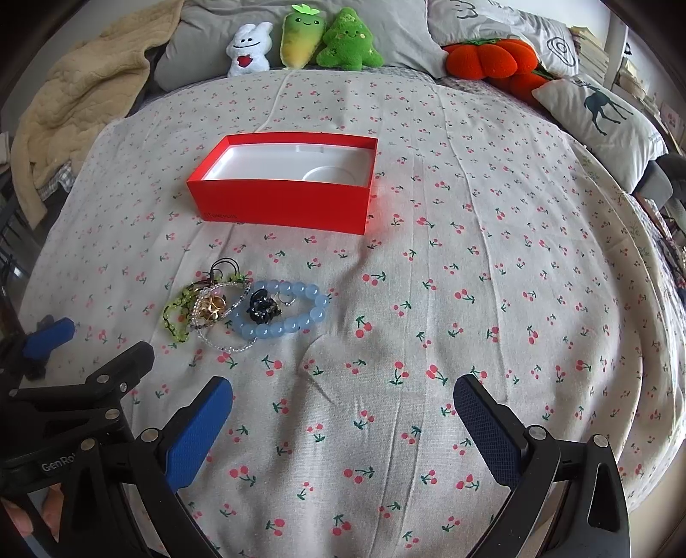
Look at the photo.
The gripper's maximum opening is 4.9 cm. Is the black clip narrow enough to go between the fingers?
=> yep
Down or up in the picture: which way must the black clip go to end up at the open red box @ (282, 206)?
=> up
